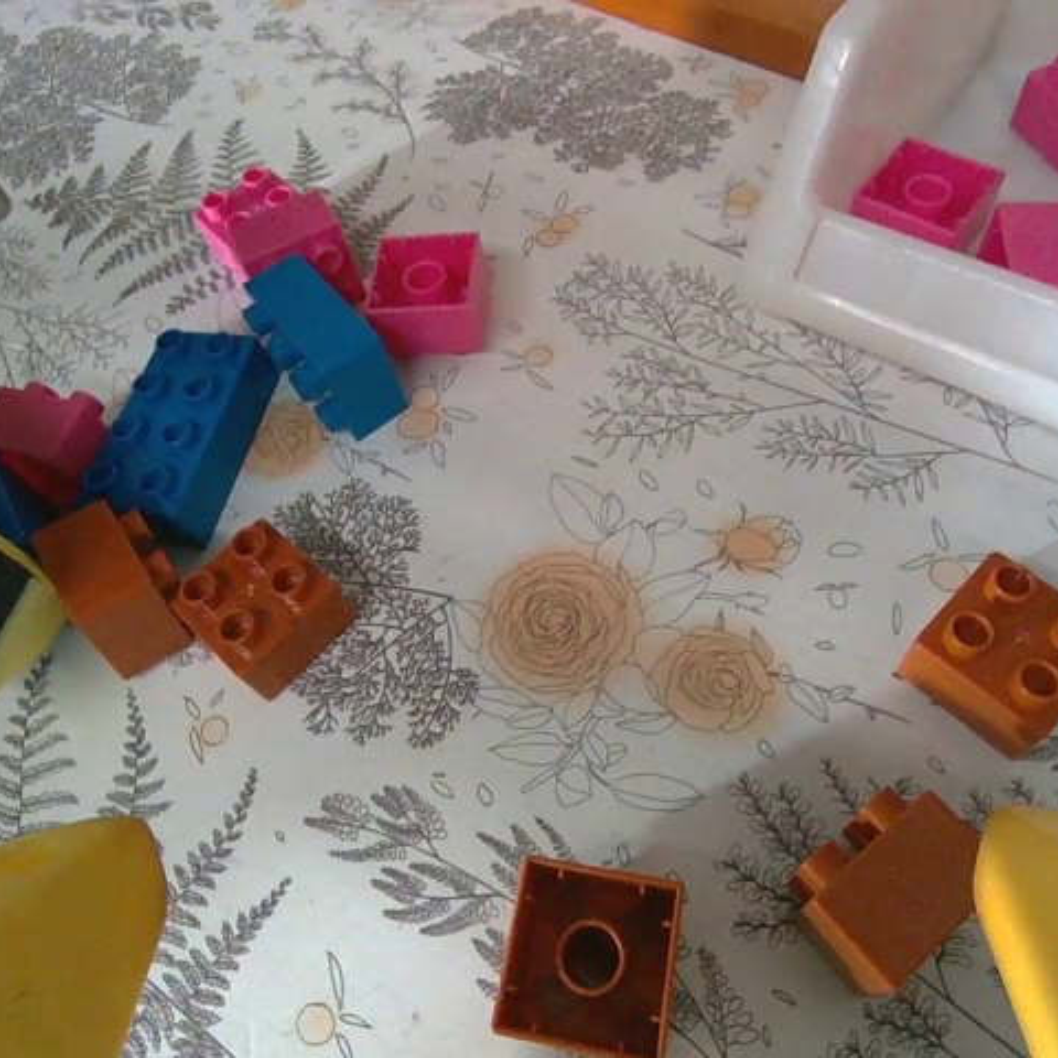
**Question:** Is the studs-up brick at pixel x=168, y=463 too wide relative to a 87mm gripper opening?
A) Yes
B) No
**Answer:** B

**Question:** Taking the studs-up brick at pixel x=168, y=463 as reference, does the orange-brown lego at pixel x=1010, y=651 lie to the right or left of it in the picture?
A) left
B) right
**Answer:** B

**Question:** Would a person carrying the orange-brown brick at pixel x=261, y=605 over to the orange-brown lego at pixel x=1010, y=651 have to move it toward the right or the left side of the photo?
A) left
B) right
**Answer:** B

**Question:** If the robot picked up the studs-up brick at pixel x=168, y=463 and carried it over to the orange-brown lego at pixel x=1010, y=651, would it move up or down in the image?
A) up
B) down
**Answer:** B

